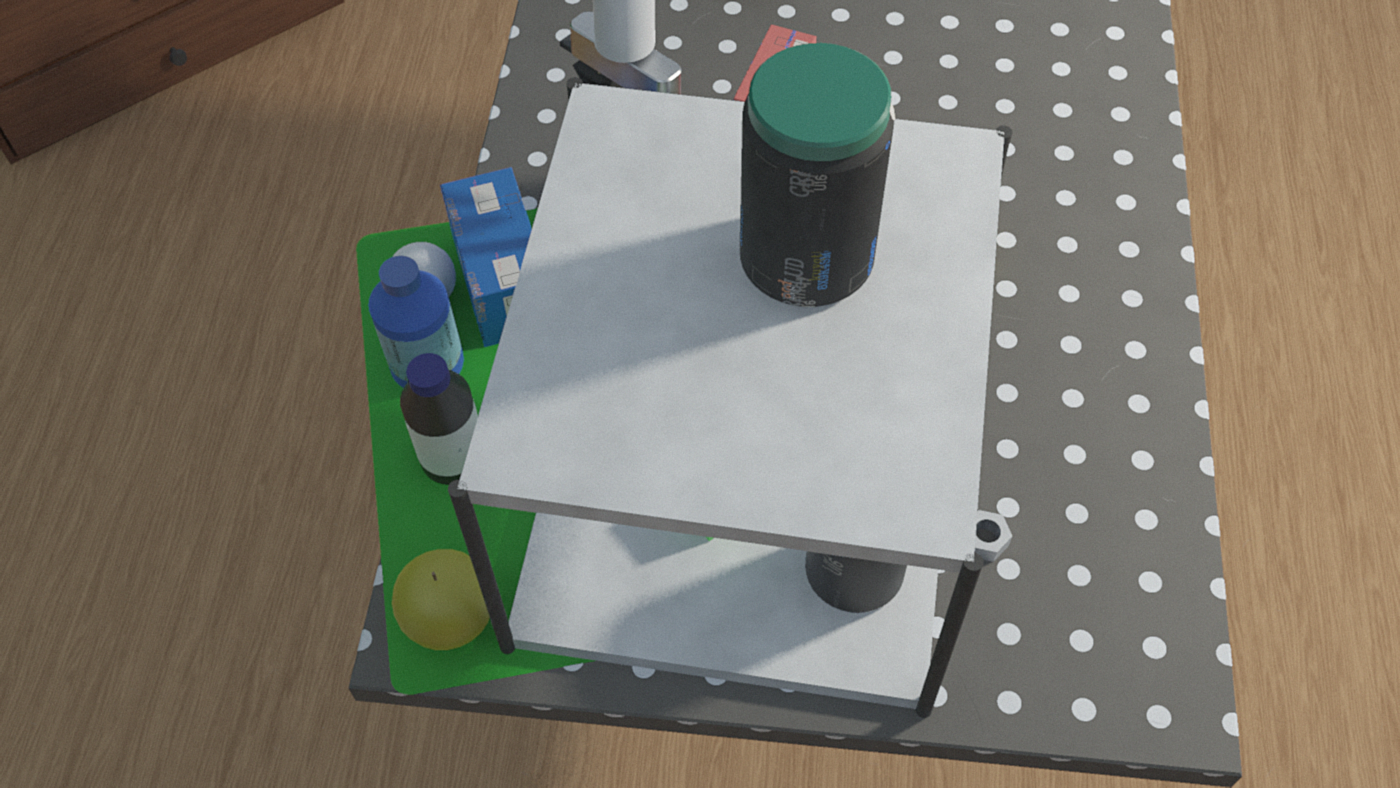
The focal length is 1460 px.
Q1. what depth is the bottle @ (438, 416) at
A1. 1072 millimeters

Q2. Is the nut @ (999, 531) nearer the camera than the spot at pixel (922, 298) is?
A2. no

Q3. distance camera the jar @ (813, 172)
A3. 823 millimeters

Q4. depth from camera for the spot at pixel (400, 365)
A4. 1165 millimeters

